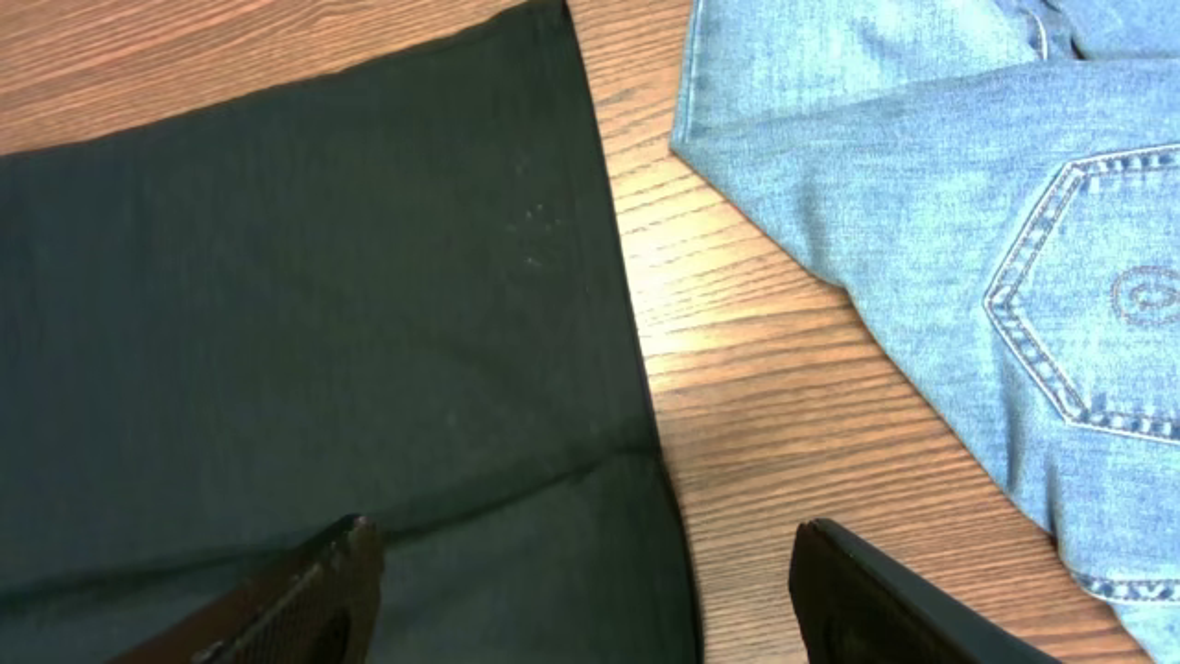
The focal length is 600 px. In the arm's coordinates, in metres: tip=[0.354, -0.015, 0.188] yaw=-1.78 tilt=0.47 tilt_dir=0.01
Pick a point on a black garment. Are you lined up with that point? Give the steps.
Black garment: pixel (318, 325)
Where the gripper would land: (630, 412)
Offset right in the image ≈ -0.164 m
Offset up in the image ≈ 0.042 m
Image right, in the arm's axes = (cos(yaw), sin(yaw)) = (cos(-1.78), sin(-1.78)) = (-0.208, -0.978)
Image up, in the arm's axes = (-sin(yaw), cos(yaw)) = (0.978, -0.208)
Move = offset right × image right + offset up × image up = -0.164 × (-0.208, -0.978) + 0.042 × (0.978, -0.208) = (0.075, 0.152) m
Target = tip + move = (0.354, -0.015) + (0.075, 0.152) = (0.429, 0.137) m
Length of the move = √(0.075² + 0.152²) = 0.169 m
Lined up (within 0.02 m)? 0.169 ≥ 0.02, so no
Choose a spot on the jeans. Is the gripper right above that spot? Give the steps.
Jeans: pixel (935, 137)
Where the gripper would land: (630, 412)
Offset right in the image ≈ 0.132 m
Offset up in the image ≈ 0.124 m
Image right, in the arm's axes = (cos(yaw), sin(yaw)) = (cos(-1.78), sin(-1.78)) = (-0.208, -0.978)
Image up, in the arm's axes = (-sin(yaw), cos(yaw)) = (0.978, -0.208)
Move = offset right × image right + offset up × image up = 0.132 × (-0.208, -0.978) + 0.124 × (0.978, -0.208) = (0.094, -0.155) m
Target = tip + move = (0.354, -0.015) + (0.094, -0.155) = (0.448, -0.170) m
Length of the move = √(0.094² + (-0.155)²) = 0.181 m
Lined up (within 0.02 m)? 0.181 ≥ 0.02, so no
